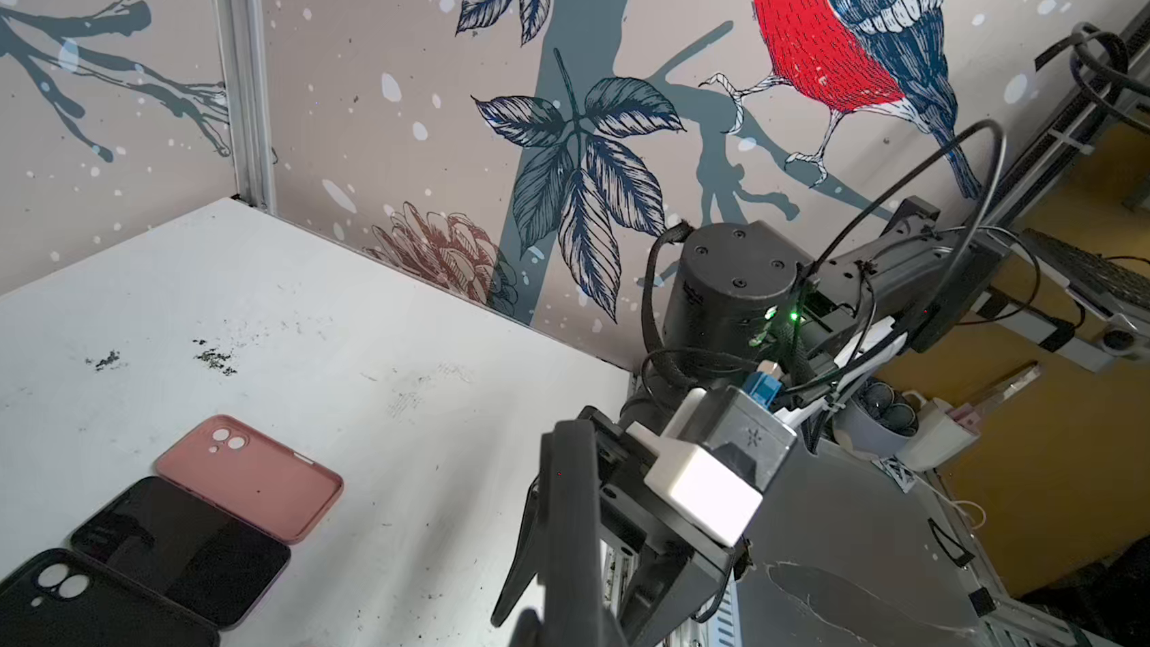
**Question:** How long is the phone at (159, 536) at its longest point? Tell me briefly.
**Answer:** The longest side of the phone at (159, 536) is approximately 14.8 centimetres.

